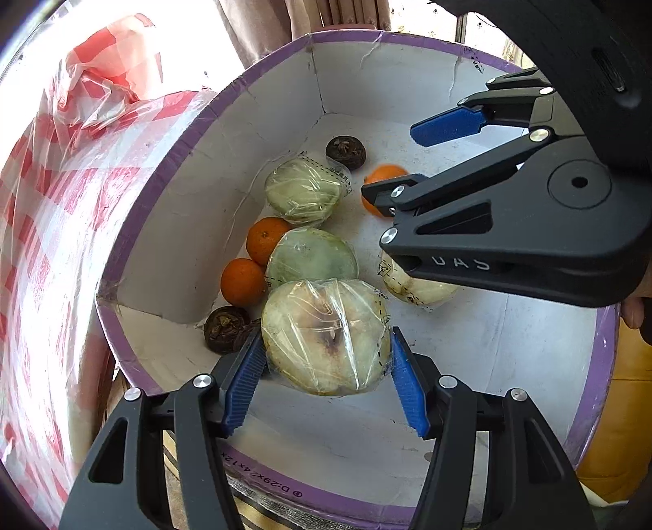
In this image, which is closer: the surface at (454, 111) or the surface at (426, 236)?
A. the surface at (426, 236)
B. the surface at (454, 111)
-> A
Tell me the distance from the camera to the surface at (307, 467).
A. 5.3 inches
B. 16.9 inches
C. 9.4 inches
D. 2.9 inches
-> D
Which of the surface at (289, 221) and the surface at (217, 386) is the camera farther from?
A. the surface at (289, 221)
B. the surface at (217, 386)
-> A
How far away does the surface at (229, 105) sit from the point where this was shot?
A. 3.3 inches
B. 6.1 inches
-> B
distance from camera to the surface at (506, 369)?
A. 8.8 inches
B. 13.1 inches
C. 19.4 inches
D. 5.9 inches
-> D
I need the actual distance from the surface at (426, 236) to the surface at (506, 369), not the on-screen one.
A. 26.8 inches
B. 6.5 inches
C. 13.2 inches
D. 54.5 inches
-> B
